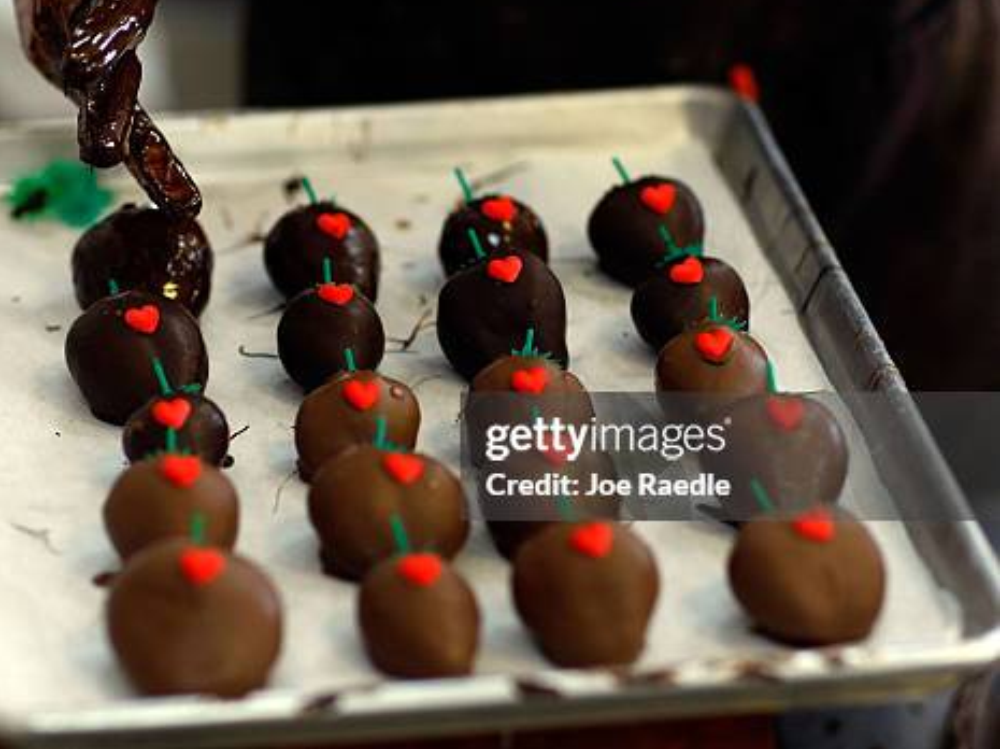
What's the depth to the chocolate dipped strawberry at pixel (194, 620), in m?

0.846

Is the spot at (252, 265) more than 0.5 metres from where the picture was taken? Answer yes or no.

yes

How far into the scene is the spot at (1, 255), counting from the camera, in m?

1.085

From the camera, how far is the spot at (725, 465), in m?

0.930

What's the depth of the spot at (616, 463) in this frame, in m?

0.950

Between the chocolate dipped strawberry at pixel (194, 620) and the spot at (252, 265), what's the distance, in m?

0.261

